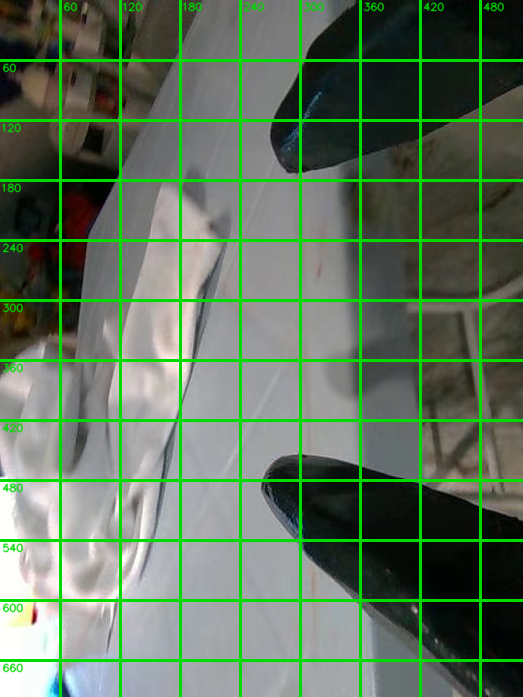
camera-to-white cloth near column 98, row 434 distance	0.358 meters.
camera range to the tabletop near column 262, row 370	0.256 meters.
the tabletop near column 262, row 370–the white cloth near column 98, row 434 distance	0.178 meters.
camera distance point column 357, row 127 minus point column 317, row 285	-0.137 meters.
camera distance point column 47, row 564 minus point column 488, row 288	-0.541 meters.
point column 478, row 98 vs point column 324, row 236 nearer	Point column 478, row 98.
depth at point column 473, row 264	0.984 meters.
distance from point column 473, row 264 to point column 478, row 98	1.021 meters.
